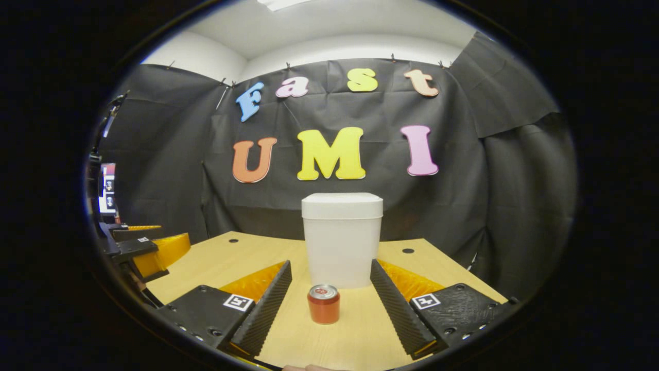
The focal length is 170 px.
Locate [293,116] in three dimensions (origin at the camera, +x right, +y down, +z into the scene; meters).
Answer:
(-0.221, -0.489, 0.843)

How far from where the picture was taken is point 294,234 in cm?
82.3

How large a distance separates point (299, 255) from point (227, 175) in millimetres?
700

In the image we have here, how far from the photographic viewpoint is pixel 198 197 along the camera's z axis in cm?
81.2

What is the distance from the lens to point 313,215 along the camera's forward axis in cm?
36.8

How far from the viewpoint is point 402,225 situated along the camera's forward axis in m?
0.746

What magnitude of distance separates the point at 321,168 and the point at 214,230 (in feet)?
2.847

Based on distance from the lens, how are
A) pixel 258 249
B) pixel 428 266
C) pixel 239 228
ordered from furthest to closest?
pixel 239 228 → pixel 258 249 → pixel 428 266

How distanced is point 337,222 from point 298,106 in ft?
2.717

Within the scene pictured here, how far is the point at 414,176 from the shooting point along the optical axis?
705 mm

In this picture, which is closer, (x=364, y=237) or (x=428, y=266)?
(x=364, y=237)

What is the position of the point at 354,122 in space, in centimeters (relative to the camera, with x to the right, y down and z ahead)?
(11.7, -40.3, 79.0)

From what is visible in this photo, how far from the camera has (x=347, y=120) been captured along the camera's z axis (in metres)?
0.796

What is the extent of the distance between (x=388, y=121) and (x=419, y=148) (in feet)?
0.744

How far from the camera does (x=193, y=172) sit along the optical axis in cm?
76.5

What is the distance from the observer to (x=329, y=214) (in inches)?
14.29

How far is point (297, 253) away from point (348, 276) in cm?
31.8

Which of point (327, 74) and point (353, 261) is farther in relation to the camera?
point (327, 74)

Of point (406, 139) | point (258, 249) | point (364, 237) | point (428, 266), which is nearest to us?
point (364, 237)

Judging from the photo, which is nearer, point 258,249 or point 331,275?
point 331,275

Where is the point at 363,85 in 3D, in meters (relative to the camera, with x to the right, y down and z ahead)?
(0.184, -0.705, 0.773)

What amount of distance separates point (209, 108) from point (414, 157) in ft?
4.532

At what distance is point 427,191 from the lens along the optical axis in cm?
70.4
